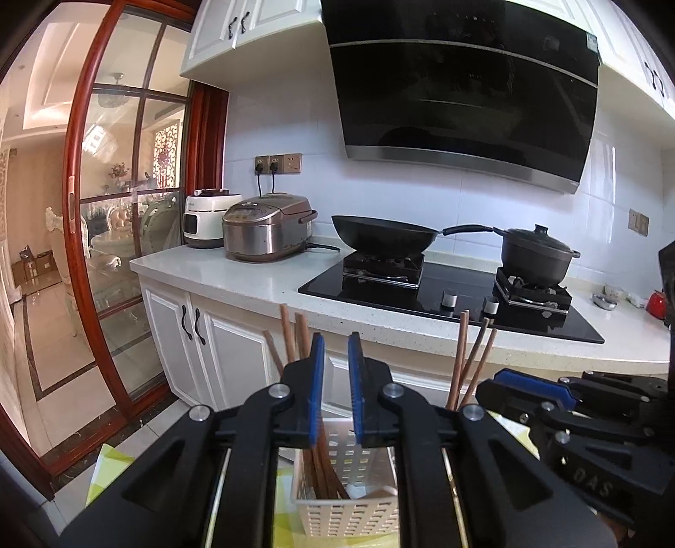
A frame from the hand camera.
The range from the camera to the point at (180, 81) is 872 millimeters.
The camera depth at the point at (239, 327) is 660 millimeters.
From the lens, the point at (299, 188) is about 1099 millimeters away.
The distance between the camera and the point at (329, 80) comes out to 910 millimeters.
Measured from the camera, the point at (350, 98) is 716 millimeters away.
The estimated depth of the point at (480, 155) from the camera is 709 millimeters.
